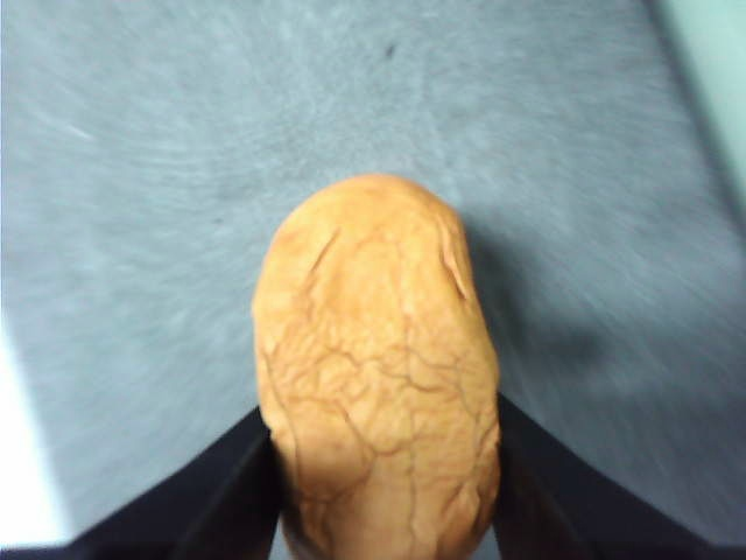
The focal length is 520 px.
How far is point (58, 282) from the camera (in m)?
0.168
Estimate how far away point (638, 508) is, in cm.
7.3
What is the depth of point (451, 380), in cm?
9.4
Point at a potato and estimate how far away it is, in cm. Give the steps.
Pixel: (377, 361)
Opposite edges: (257, 379), (495, 360)
Span in the image = sqrt((495 - 257)^2 + (379 - 360)^2) = 239 px
True span: about 4.5 cm
Distance = focal length * true span / span in the image = 520 * 4.5 / 239 = 9.8 cm
